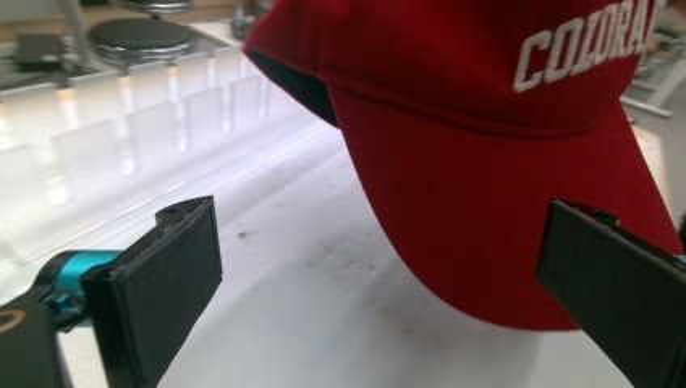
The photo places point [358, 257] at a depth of 235mm.
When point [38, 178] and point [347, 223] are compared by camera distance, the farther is point [347, 223].
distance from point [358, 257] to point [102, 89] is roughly 209mm
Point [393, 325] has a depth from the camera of 200mm.
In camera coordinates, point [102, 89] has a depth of 239mm.
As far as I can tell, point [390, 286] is 221mm from the camera.
